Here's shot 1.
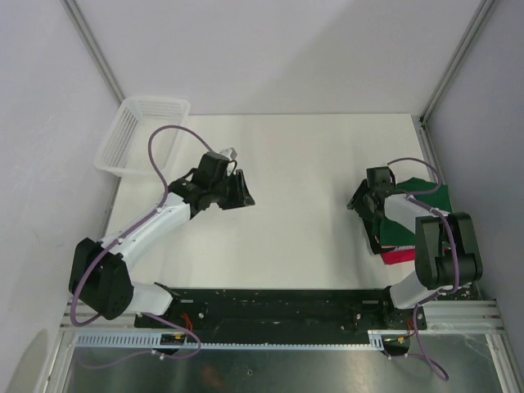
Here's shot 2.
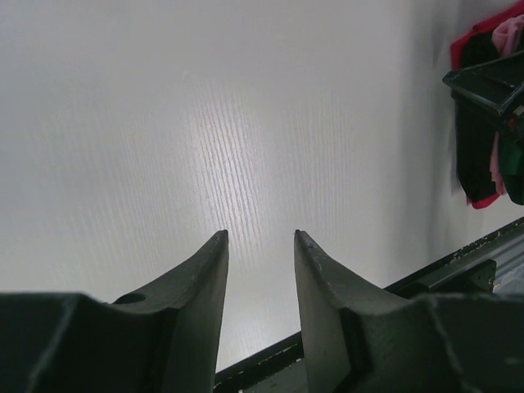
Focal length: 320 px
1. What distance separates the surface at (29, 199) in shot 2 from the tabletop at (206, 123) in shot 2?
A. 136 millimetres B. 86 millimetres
A.
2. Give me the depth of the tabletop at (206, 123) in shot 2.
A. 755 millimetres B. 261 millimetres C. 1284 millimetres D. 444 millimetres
B.
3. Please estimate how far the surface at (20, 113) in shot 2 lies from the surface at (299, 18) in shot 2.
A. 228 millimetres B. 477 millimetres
A.
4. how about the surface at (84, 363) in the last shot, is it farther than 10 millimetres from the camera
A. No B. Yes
B.
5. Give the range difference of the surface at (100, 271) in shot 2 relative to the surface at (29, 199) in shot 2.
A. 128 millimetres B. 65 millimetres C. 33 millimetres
C.
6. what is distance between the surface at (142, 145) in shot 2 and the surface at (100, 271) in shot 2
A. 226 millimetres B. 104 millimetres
B.
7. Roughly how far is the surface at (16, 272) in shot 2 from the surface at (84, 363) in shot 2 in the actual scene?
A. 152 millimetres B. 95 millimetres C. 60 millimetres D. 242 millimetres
D.
